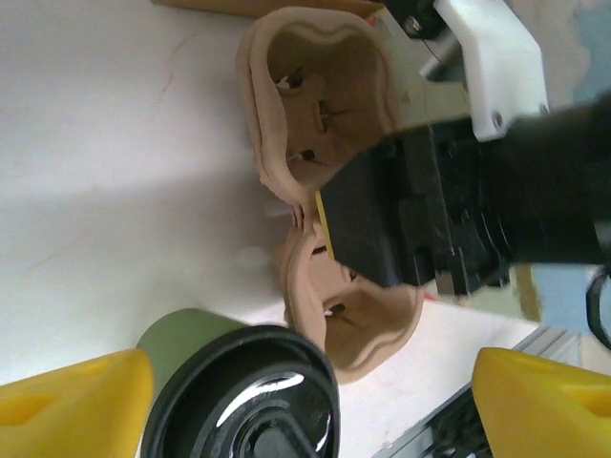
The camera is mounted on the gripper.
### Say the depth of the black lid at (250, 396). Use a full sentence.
The black lid at (250, 396) lies at roughly 14.0cm from the camera.

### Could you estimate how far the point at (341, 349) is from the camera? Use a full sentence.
From where the picture was taken, the point at (341, 349) is about 23.7cm away.

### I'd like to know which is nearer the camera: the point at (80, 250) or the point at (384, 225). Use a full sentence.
The point at (80, 250) and the point at (384, 225) differ in depth, and the closer of them is the point at (384, 225).

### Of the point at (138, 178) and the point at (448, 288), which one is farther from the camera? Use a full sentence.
Looking at the point at (448, 288) and the point at (138, 178), the one further back is the point at (138, 178).

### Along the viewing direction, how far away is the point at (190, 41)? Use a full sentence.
The z-distance from the camera to the point at (190, 41) is 24.2cm.

